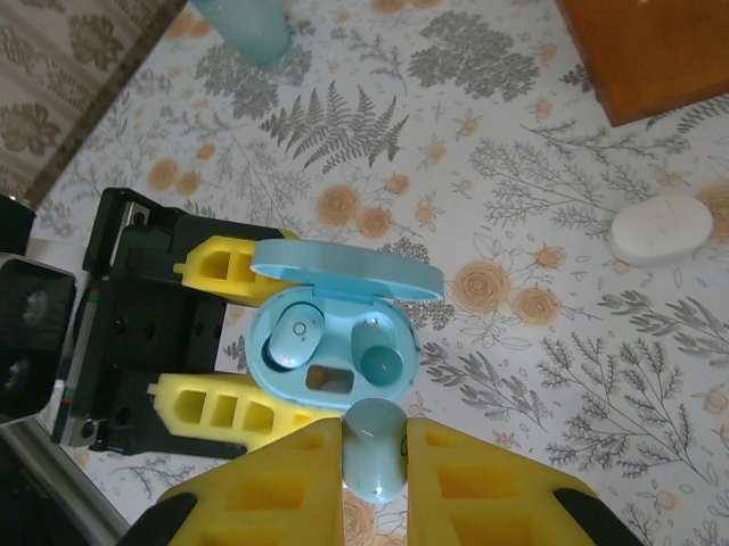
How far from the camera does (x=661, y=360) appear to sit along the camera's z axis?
28.8 centimetres

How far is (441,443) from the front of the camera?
0.080 meters

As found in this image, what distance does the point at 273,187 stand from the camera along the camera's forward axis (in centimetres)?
43.0

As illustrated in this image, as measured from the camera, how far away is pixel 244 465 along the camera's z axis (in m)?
0.071

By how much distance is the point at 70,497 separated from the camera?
39.0 cm

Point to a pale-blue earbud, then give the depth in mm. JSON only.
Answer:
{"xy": [376, 441], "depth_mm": 85}

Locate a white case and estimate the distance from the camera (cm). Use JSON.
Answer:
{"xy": [661, 228], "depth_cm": 28.8}

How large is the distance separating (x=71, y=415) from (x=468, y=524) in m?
0.145

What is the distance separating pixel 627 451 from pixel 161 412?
275 mm

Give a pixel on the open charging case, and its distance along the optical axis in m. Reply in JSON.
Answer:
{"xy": [393, 341], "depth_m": 0.153}

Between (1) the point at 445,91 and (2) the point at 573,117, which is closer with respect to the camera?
(2) the point at 573,117

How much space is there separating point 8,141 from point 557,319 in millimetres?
654

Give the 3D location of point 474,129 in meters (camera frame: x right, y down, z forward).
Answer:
(0.092, -0.124, 0.383)

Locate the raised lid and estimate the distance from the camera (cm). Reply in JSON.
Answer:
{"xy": [347, 269], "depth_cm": 11.9}

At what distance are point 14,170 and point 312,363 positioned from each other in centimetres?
62.0

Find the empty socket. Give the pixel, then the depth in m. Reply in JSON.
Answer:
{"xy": [377, 360], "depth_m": 0.153}

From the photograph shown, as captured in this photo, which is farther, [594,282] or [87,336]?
[594,282]

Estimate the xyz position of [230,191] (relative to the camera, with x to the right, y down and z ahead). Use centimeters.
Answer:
(-13.7, -8.1, 44.5)

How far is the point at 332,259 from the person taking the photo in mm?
119

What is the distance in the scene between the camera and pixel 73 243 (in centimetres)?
49.0

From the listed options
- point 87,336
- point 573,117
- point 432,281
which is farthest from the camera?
point 573,117

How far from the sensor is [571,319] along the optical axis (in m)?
0.312
